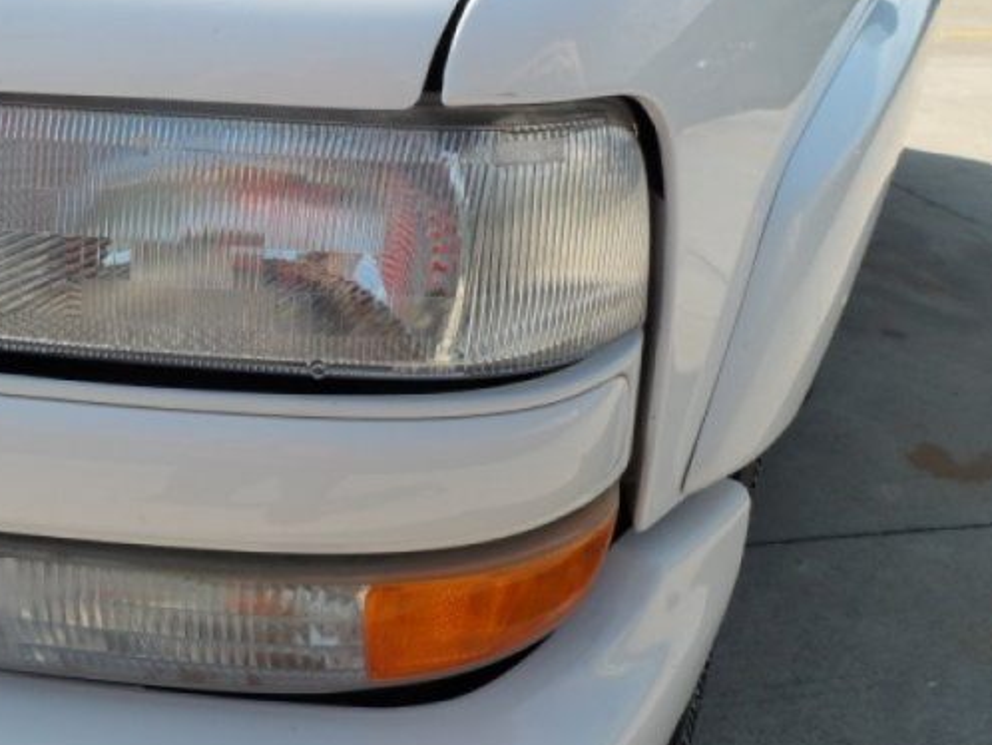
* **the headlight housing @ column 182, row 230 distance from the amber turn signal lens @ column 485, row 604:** 0.24 meters.
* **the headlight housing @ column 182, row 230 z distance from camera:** 1.01 meters.
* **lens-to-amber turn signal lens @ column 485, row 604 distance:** 1.06 meters.
